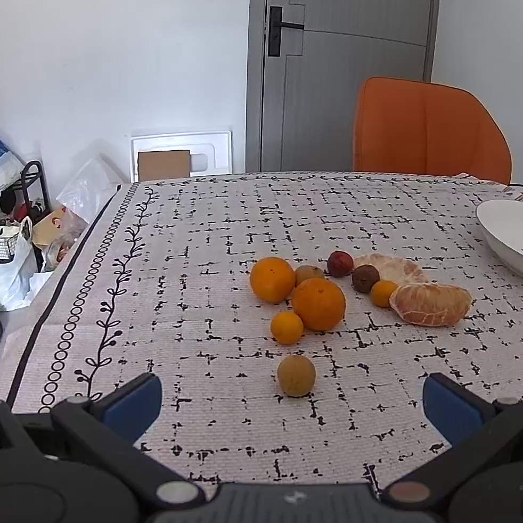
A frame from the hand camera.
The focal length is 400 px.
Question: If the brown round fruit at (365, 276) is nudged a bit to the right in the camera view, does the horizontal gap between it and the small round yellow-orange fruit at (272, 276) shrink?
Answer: no

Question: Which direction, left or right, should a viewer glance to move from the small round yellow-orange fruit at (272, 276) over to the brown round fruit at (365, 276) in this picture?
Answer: right

